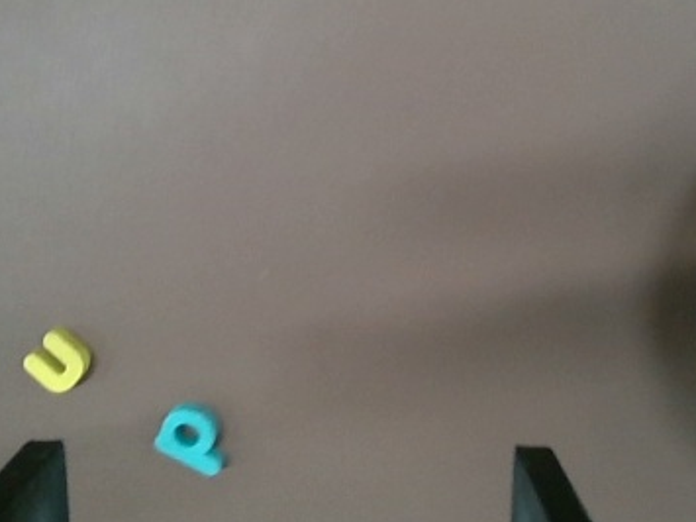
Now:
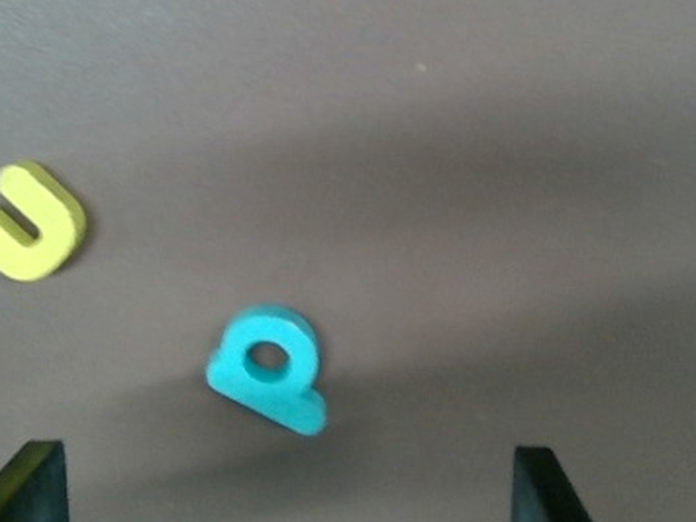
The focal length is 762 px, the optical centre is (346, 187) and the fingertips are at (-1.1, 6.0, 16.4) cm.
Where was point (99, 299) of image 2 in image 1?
[96, 402]
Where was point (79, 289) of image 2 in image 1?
[85, 396]
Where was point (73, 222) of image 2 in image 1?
[83, 361]
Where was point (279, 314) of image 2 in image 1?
[193, 409]
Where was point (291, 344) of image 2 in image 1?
[199, 426]
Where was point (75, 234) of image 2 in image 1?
[84, 367]
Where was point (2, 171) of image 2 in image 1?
[46, 334]
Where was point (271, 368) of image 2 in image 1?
[189, 439]
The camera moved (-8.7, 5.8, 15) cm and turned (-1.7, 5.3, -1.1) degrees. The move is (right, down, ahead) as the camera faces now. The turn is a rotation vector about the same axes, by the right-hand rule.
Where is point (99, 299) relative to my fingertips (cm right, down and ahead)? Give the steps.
Same point in image 1: (96, 402)
Lens distortion: small
Corrected for the turn = (96, 402) rotated by (1.7, -5.3, 1.1) degrees = (14, 379)
Disparity in x = 14 - 99 = -85 px
Pixels from centre = 14 - 346 = -332 px
Depth = (focal length × move right - pixels from centre × move ahead) / disparity = (762 × (-8.7) - (-332) × 15) / (-85) = (-6629.4 - (-4980)) / (-85) = -1649.4 / (-85) = 19.4 cm
Right of the camera = (x - centre x) × depth / focal length = (99 - 346) × 19.4 / 762 = -6.3 cm
Down from the camera = (y - centre y) × depth / focal length = (299 - 187) × 19.4 / 762 = 2.9 cm
Offset = (right, down, depth) - fingertips = (-6.3, 2.9, 19.4) - (-1.1, 6.0, 16.4) = (-5.2, -3.1, 3.0) cm
Would the fingertips close on that exact spot? no
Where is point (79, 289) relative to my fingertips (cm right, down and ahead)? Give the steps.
Same point in image 1: (85, 396)
Lens distortion: small
Corrected for the turn = (85, 396) rotated by (1.7, -5.3, 1.1) degrees = (2, 373)
Disparity in y = 373 - 289 = 84 px
Pixels from centre = 373 - 187 = 186 px
Depth = (focal length × move down - pixels from centre × move ahead) / disparity = (762 × 5.8 - 186 × 15) / 84 = (4419.6 - 2790) / 84 = 1629.6 / 84 = 19.4 cm
Right of the camera = (x - centre x) × depth / focal length = (79 - 346) × 19.4 / 762 = -6.8 cm
Down from the camera = (y - centre y) × depth / focal length = (289 - 187) × 19.4 / 762 = 2.6 cm
Offset = (right, down, depth) - fingertips = (-6.8, 2.6, 19.4) - (-1.1, 6.0, 16.4) = (-5.7, -3.4, 3.0) cm
Would the fingertips close on that exact spot? no
